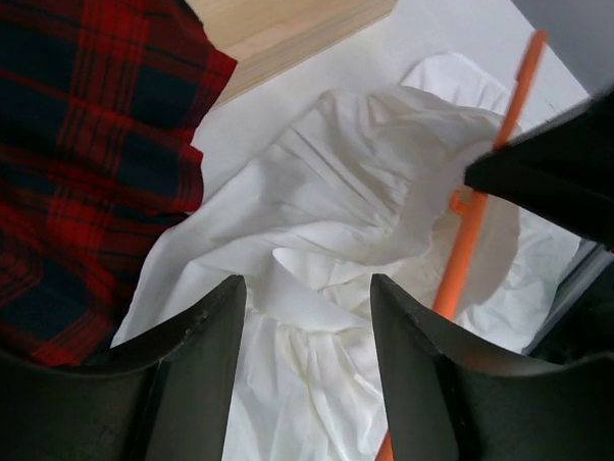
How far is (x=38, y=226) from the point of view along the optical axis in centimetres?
23.3

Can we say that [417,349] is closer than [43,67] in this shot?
Yes

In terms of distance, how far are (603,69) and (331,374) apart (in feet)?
1.862

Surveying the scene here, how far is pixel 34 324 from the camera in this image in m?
0.211

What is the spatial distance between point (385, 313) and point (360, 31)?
1.322 ft

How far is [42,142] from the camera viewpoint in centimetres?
25.1

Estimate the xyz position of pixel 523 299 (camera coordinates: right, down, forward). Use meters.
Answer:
(0.215, 0.068, 0.389)

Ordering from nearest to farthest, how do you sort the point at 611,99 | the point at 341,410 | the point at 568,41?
the point at 611,99 < the point at 341,410 < the point at 568,41

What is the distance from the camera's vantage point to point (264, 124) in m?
0.378

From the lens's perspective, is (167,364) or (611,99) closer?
(167,364)

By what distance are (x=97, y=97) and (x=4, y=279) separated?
0.465 ft

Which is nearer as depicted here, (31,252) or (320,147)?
(31,252)

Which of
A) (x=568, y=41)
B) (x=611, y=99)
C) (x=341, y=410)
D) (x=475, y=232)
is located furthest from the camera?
(x=568, y=41)

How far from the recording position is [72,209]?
0.275 m

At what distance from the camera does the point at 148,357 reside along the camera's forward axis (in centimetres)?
7.4

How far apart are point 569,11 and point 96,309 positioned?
66.1 centimetres

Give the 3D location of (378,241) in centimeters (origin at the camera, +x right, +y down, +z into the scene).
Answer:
(5.8, 0.9, 32.1)

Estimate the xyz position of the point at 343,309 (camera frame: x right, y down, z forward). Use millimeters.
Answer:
(24, 52, 263)

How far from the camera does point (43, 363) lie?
0.231 m

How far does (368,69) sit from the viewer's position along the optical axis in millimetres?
428

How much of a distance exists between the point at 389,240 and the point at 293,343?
0.117 metres

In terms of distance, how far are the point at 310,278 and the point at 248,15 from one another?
0.283 m

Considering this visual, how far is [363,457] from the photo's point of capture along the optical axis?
0.292 m
